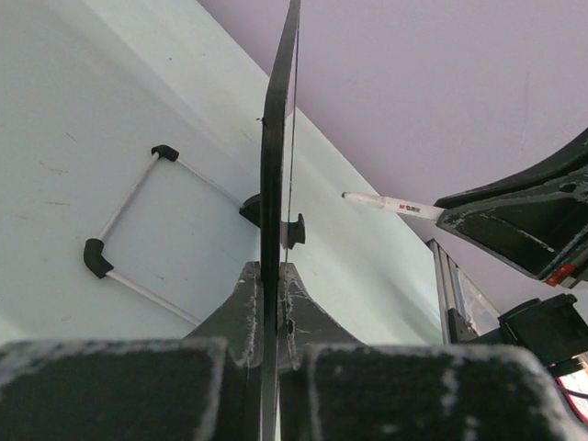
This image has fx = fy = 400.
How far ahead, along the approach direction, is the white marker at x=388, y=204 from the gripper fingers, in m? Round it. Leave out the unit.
0.11
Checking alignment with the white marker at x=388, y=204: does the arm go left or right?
right
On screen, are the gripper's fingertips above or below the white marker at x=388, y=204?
below
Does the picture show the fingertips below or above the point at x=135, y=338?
above
